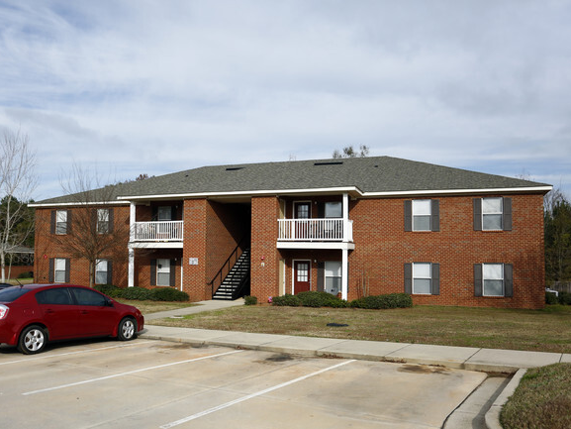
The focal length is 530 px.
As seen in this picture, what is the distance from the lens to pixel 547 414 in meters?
5.84

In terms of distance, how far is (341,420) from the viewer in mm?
6485

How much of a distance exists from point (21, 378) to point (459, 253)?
1956 cm

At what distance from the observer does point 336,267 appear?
25611mm

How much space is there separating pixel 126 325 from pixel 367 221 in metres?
14.7

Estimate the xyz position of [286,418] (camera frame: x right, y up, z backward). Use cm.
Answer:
(1, -253, -653)

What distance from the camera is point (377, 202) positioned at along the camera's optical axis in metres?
25.2

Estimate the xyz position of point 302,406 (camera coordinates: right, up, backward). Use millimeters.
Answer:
(227, -2593, -7105)

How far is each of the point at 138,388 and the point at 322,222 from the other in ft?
57.6

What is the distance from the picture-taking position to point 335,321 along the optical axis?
17.2 metres

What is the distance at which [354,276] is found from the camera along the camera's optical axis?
2545 cm

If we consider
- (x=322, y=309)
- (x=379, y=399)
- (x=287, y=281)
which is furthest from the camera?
(x=287, y=281)

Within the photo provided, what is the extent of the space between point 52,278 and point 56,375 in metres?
23.3

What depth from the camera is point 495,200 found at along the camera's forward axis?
77.1 feet

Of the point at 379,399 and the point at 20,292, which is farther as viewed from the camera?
the point at 20,292

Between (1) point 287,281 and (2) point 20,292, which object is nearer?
(2) point 20,292

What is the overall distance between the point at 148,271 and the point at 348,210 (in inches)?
447

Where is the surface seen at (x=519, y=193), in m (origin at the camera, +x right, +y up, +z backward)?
(10.18, 0.91, -23.06)

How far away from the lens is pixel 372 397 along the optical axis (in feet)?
25.1

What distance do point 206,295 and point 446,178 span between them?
42.2 ft

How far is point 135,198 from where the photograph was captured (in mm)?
26798

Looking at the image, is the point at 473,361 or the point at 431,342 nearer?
the point at 473,361

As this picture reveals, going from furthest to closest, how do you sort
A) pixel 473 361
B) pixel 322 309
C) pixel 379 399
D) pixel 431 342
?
pixel 322 309 → pixel 431 342 → pixel 473 361 → pixel 379 399
